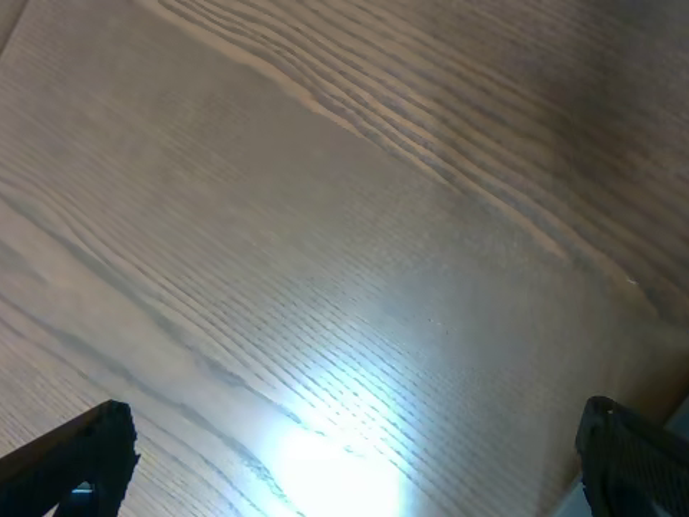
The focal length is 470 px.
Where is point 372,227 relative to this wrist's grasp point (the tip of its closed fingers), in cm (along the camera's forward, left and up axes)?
(22.1, -2.0, 5.5)

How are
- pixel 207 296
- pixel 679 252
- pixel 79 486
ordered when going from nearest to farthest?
pixel 79 486 < pixel 679 252 < pixel 207 296

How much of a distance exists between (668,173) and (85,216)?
1.329ft

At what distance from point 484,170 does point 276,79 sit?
0.516 feet

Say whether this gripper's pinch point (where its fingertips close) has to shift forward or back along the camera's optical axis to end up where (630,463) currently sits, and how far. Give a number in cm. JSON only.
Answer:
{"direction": "back", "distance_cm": 2.8}

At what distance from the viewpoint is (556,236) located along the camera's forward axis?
11.54 inches

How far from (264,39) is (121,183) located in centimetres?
15.1

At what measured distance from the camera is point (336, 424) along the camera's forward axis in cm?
32.0

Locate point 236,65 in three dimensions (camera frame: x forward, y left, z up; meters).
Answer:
(0.334, 0.078, 0.139)

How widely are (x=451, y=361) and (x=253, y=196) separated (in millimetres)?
177

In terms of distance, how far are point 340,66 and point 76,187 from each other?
223 millimetres

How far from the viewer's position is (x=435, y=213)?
1.009ft

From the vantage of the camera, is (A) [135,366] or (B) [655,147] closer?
(B) [655,147]

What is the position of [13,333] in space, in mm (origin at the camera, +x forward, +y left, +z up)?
(371, 266, -61)

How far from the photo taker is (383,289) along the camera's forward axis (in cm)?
31.4

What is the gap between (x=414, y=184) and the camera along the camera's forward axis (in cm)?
31.0

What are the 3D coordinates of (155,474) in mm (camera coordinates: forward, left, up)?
(347, 142, -162)

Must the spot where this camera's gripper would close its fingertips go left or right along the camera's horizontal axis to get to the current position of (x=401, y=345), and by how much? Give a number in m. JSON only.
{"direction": "right", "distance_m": 0.039}

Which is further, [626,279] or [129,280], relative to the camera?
[129,280]

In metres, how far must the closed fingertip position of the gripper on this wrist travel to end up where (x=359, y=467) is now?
0.247

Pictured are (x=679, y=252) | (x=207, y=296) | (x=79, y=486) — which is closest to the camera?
(x=79, y=486)

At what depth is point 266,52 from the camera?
330mm

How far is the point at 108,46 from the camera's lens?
0.355m

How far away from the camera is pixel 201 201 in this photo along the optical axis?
33.9 centimetres

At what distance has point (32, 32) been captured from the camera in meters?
0.367

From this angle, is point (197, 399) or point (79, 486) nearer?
point (79, 486)

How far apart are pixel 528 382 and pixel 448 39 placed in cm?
22.9
